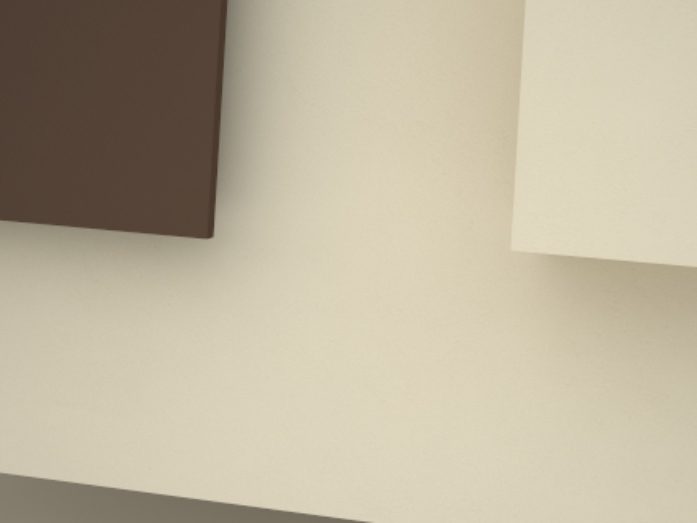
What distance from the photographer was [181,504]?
18.3 ft

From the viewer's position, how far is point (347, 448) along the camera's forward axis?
316 centimetres

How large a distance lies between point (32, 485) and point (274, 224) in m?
2.94

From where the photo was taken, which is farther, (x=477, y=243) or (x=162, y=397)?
(x=162, y=397)

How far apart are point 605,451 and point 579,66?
33.3 inches

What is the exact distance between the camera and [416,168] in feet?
9.98

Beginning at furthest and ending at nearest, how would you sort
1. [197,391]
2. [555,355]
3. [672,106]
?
[197,391]
[555,355]
[672,106]

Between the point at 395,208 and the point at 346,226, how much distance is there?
118 millimetres

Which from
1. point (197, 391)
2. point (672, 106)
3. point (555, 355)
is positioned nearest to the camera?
point (672, 106)

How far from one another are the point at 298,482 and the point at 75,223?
74 cm

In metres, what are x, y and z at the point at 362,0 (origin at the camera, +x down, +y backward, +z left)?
(-0.56, -3.03, -0.03)

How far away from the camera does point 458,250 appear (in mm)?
3038

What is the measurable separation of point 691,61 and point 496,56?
0.51 m

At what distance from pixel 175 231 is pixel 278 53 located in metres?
0.44

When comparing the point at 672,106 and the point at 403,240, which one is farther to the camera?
the point at 403,240

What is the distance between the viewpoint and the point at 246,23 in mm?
3112

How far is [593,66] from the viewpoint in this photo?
8.64 feet

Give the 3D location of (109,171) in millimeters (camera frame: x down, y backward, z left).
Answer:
(-196, -3101, 516)

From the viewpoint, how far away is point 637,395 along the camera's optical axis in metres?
2.96

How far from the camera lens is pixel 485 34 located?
9.72ft

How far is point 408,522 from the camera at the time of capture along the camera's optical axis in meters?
3.14

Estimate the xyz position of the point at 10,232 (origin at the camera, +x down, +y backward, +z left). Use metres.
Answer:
(-0.07, -3.33, 0.77)

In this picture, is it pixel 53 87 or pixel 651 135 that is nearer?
pixel 651 135
